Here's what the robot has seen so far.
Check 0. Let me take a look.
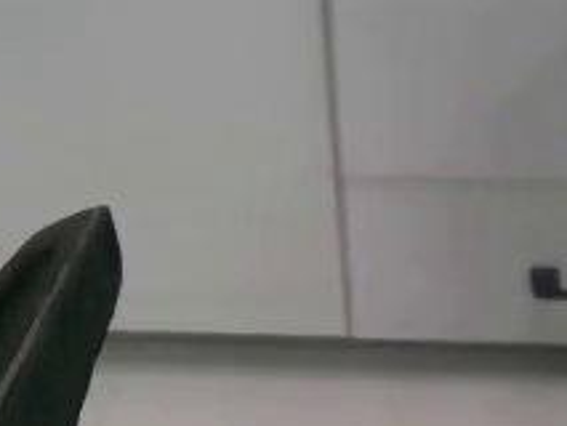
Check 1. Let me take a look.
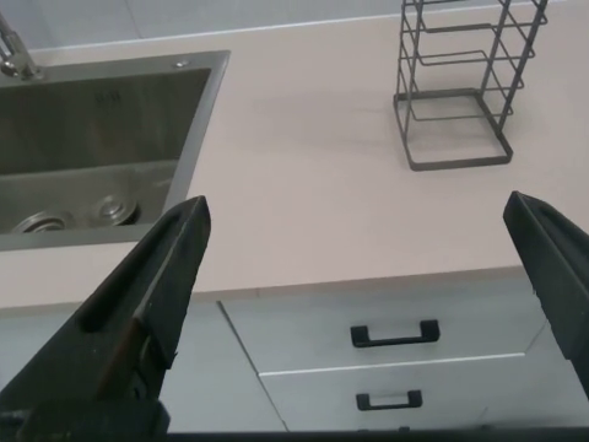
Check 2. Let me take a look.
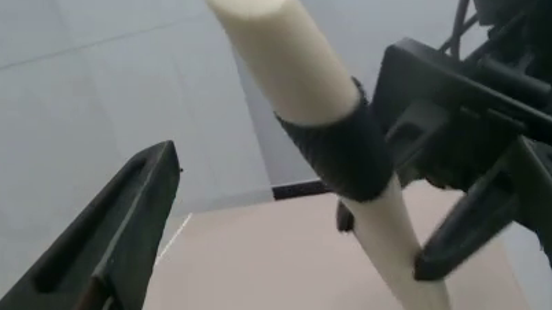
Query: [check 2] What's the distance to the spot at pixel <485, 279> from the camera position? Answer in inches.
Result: 23.3
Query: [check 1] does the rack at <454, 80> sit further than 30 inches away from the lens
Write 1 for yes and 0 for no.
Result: 0
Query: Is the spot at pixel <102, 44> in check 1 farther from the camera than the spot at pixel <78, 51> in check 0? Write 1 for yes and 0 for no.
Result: 1
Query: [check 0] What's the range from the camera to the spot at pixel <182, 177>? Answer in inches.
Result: 22.8
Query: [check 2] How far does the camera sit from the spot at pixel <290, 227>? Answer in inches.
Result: 34.0
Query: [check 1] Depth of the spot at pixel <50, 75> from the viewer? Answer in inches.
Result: 29.9
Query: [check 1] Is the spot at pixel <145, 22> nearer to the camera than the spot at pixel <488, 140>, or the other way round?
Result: spot at pixel <488, 140>
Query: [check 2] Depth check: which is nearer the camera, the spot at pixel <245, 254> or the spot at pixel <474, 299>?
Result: spot at pixel <474, 299>
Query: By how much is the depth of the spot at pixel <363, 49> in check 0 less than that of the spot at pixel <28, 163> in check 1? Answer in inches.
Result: 14.8
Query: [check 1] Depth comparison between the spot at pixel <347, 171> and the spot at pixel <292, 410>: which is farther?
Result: spot at pixel <292, 410>
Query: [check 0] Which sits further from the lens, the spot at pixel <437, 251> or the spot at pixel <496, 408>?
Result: spot at pixel <496, 408>
